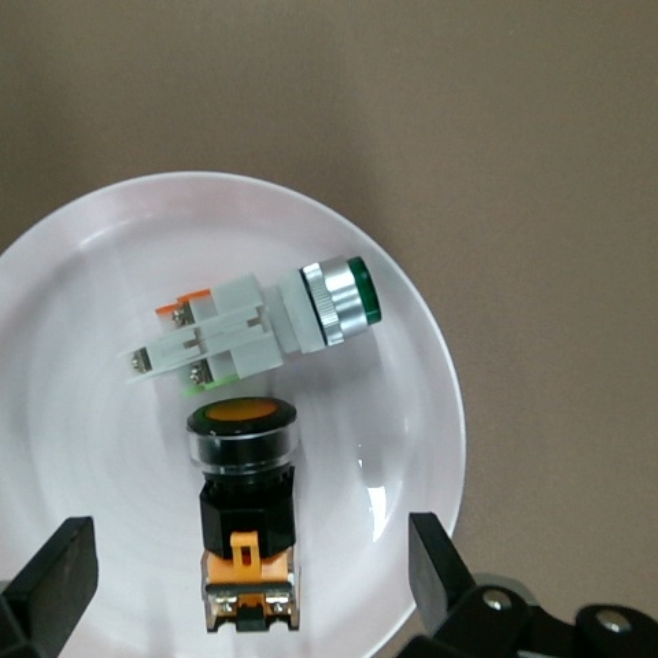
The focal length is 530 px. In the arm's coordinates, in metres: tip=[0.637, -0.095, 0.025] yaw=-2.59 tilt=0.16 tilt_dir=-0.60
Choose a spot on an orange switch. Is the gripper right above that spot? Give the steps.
Orange switch: pixel (243, 507)
Spot straight below the gripper: (251, 524)
Error right in the image ≈ -0.002 m
Error up in the image ≈ 0.007 m
Image right, in the arm's axes = (cos(yaw), sin(yaw)) = (cos(-2.59), sin(-2.59)) = (-0.852, -0.524)
Image up, in the arm's axes = (-sin(yaw), cos(yaw)) = (0.524, -0.852)
Move = error right × image right + error up × image up = -0.002 × (-0.852, -0.524) + 0.007 × (0.524, -0.852) = (0.005, -0.005) m
New position = tip + move = (0.637, -0.095) + (0.005, -0.005) = (0.642, -0.100) m
Distance to move = √(0.005² + (-0.005)²) = 0.007 m
Lined up (within 0.02 m)? 0.007 < 0.02, so yes
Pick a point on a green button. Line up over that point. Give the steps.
Green button: pixel (257, 329)
Spot straight below the gripper: (251, 524)
Error right in the image ≈ 0.003 m
Error up in the image ≈ 0.059 m
Image right, in the arm's axes = (cos(yaw), sin(yaw)) = (cos(-2.59), sin(-2.59)) = (-0.852, -0.524)
Image up, in the arm's axes = (-sin(yaw), cos(yaw)) = (0.524, -0.852)
Move = error right × image right + error up × image up = 0.003 × (-0.852, -0.524) + 0.059 × (0.524, -0.852) = (0.028, -0.052) m
New position = tip + move = (0.637, -0.095) + (0.028, -0.052) = (0.665, -0.147) m
Distance to move = √(0.028² + (-0.052)²) = 0.059 m
Lined up already (within 0.02 m)? 0.059 ≥ 0.02, so no
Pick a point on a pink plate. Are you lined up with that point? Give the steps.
Pink plate: pixel (10, 355)
Spot straight below the gripper: (251, 524)
Error right in the image ≈ -0.093 m
Error up in the image ≈ 0.053 m
Image right, in the arm's axes = (cos(yaw), sin(yaw)) = (cos(-2.59), sin(-2.59)) = (-0.852, -0.524)
Image up, in the arm's axes = (-sin(yaw), cos(yaw)) = (0.524, -0.852)
Move = error right × image right + error up × image up = -0.093 × (-0.852, -0.524) + 0.053 × (0.524, -0.852) = (0.107, 0.004) m
New position = tip + move = (0.637, -0.095) + (0.107, 0.004) = (0.744, -0.091) m
Distance to move = √(0.107² + 0.004²) = 0.107 m
Lined up (within 0.02 m)? 0.107 ≥ 0.02, so no
